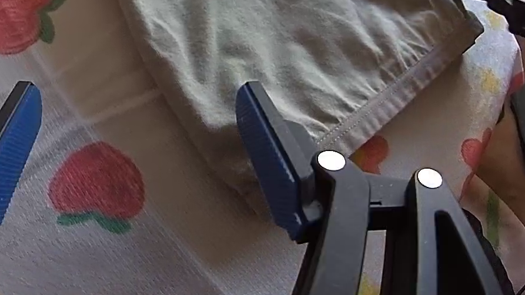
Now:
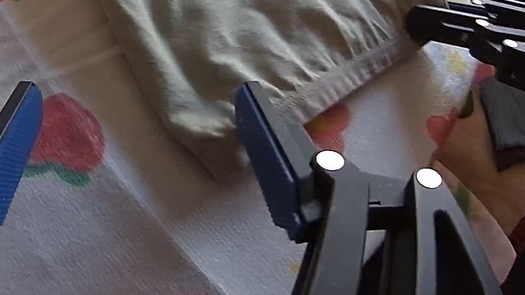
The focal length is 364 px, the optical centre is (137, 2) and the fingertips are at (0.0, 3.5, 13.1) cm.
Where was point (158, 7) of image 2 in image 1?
[195, 45]
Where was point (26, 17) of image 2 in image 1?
[59, 61]
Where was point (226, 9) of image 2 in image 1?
[263, 45]
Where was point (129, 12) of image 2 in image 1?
[164, 55]
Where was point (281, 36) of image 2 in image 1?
[320, 68]
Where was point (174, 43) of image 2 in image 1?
[213, 83]
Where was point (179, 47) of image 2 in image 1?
[218, 87]
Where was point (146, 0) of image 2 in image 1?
[183, 38]
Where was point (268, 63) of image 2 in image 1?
[309, 98]
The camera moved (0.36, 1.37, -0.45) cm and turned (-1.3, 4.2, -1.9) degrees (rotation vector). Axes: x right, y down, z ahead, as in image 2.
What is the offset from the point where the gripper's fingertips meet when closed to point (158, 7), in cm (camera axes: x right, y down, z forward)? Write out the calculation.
Match in image 1: (195, 45)
Lens distortion: small
Without the rotation = (195, 45) rotated by (1.3, -4.2, 1.9) degrees = (167, 38)
Parallax in y = 38 - 7 = 31 px
Pixels from centre = 38 - 2 = 36 px
Depth = (focal length · move down - pixels from centre · move ahead) / parallax = (364 · 1.37 - 36 · (-0.45)) / 31 = (498.68 - (-16.2)) / 31 = 514.88 / 31 = 16.6 cm
Right of the camera = (x - centre x) · depth / focal length = (158 - 137) · 16.6 / 364 = 1.0 cm
Down from the camera = (y - centre y) · depth / focal length = (7 - 2) · 16.6 / 364 = 0.2 cm
From the fingertips = (right, down, depth) - fingertips = (1.0, 0.2, 16.6) - (0.0, 3.5, 13.1) = (1.0, -3.3, 3.5) cm
Between the fingers? no
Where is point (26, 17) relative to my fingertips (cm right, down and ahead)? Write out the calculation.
Match in image 1: (59, 61)
Lens distortion: small
Without the rotation = (59, 61) rotated by (1.3, -4.2, 1.9) degrees = (29, 50)
Parallax in y = 50 - 17 = 33 px
Pixels from centre = 50 - 2 = 48 px
Depth = (focal length · move down - pixels from centre · move ahead) / parallax = (364 · 1.37 - 48 · (-0.45)) / 33 = (498.68 - (-21.6)) / 33 = 520.28 / 33 = 15.8 cm
Right of the camera ≈ -5.0 cm
Down from the camera ≈ 0.7 cm
From the fingertips = (right, down, depth) - fingertips = (-5.0, 0.7, 15.8) - (0.0, 3.5, 13.1) = (-5.0, -2.8, 2.7) cm
Between the fingers? no
